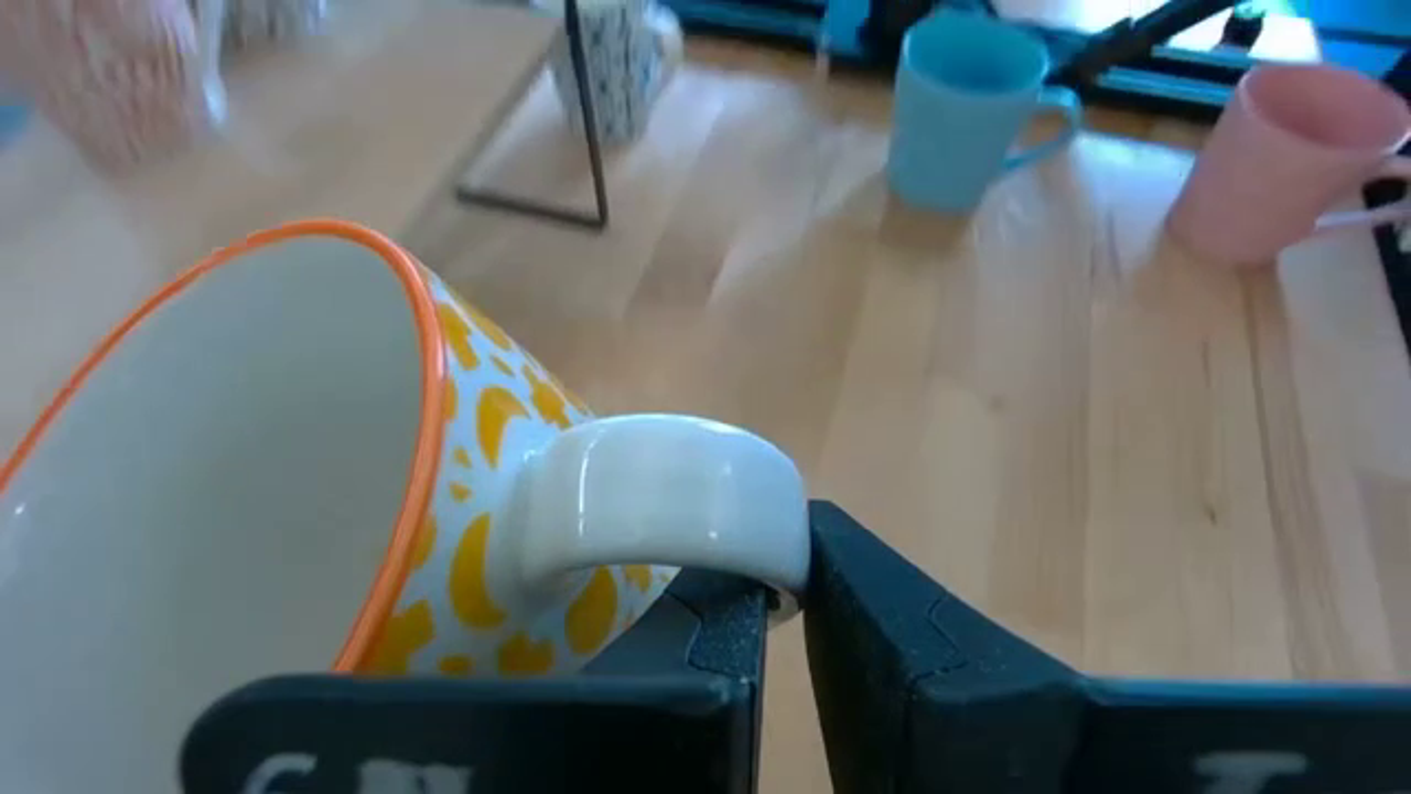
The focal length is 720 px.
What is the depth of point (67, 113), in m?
0.278
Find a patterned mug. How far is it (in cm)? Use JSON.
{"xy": [192, 473], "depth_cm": 11.9}
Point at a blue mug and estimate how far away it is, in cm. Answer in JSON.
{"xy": [973, 69], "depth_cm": 47.5}
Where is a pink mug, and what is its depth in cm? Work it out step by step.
Location: (1282, 151)
Opposite edges: (1288, 65), (1288, 243)
Apparent size = 243 - 65 = 178 px
Actual size ≈ 10.8 cm
Depth = focal length · actual size / apparent size = 720 · 10.8 / 178 = 43.7 cm
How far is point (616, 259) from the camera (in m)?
0.478
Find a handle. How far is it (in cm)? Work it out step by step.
Location: (658, 488)
Opposite edges: (514, 501), (805, 506)
Apparent size = √((805 - 514)² + (506 - 501)²) = 291 px
Actual size ≈ 3.6 cm
Depth = focal length · actual size / apparent size = 720 · 3.6 / 291 = 8.9 cm
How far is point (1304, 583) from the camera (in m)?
0.357
